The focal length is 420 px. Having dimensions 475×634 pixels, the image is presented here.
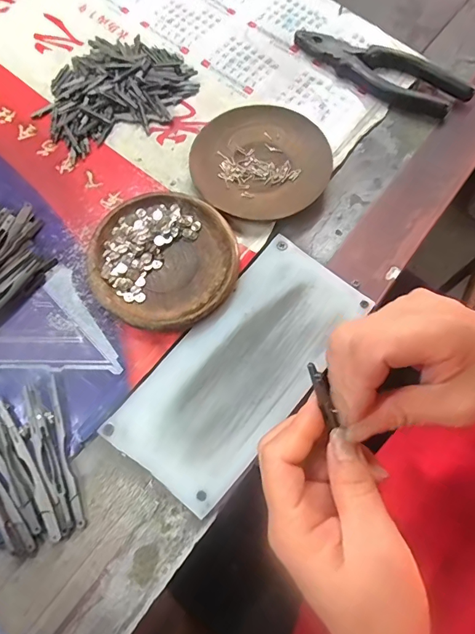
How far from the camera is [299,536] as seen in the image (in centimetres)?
19.8

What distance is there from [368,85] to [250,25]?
0.140 meters

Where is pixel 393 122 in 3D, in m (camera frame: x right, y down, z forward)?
(0.145, -0.180, 0.387)

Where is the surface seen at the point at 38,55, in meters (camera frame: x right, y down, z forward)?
(-0.194, -0.254, 0.407)

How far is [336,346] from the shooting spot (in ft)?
0.695

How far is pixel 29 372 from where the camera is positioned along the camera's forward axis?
1.001ft

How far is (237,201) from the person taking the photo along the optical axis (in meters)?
0.346

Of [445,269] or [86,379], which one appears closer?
[86,379]

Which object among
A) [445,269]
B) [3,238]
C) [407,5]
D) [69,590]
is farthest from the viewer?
[445,269]

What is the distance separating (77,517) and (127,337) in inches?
4.88

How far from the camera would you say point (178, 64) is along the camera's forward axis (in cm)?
39.5

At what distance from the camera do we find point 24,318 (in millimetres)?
320

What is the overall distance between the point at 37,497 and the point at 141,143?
295mm

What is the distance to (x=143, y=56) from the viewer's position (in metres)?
0.399

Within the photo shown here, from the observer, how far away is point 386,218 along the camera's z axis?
35.2 centimetres

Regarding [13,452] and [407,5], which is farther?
[407,5]

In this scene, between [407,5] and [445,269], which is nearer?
[407,5]

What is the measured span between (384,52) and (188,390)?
359 millimetres

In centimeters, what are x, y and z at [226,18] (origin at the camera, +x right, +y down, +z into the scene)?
(-1.2, -30.4, 42.5)

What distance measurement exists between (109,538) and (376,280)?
0.267m

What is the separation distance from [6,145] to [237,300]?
0.252m

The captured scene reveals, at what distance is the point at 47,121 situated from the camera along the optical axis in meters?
0.377

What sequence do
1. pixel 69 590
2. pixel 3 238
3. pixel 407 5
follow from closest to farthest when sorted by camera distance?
pixel 69 590 → pixel 3 238 → pixel 407 5
